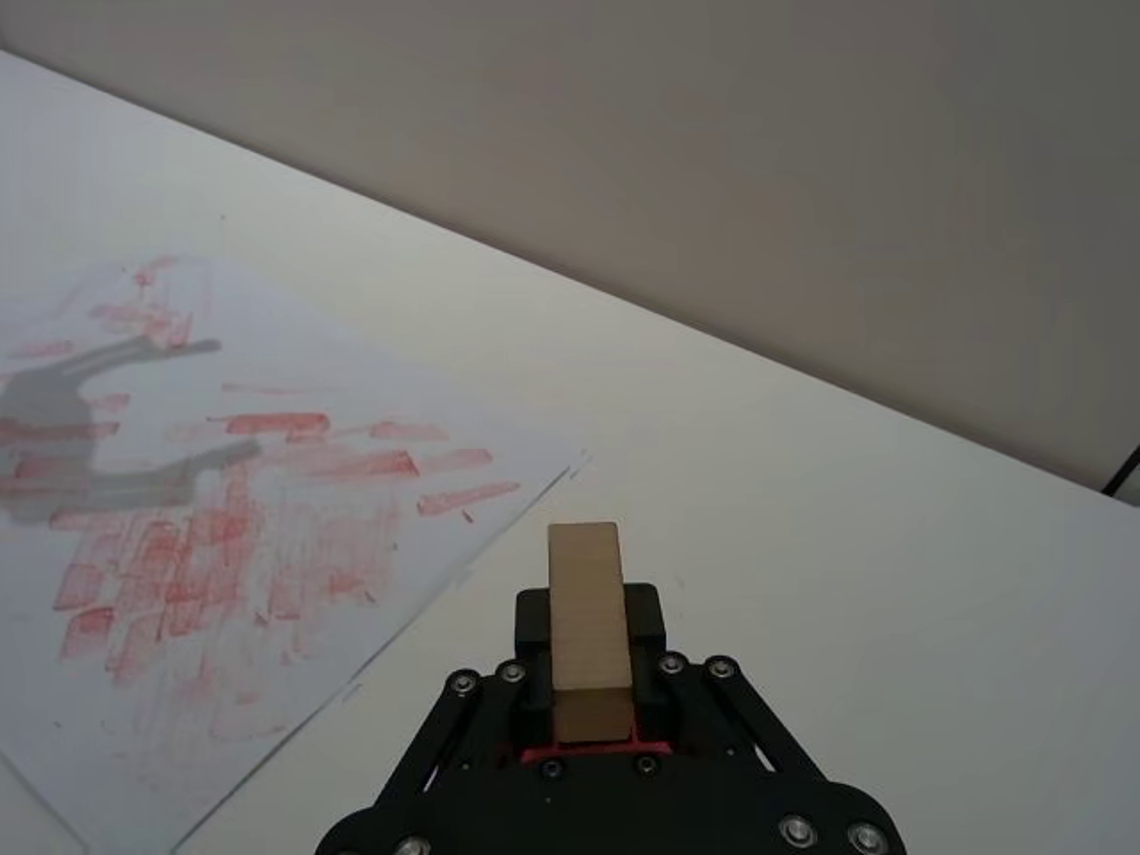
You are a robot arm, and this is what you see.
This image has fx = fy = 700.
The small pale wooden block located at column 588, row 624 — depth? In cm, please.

15.2 centimeters

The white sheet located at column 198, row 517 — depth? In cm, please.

25.4 centimeters

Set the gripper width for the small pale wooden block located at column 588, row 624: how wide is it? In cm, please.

1.7 centimeters

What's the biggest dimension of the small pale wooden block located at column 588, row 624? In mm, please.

48 millimeters

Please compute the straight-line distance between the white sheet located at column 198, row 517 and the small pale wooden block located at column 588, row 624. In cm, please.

17.3 centimeters

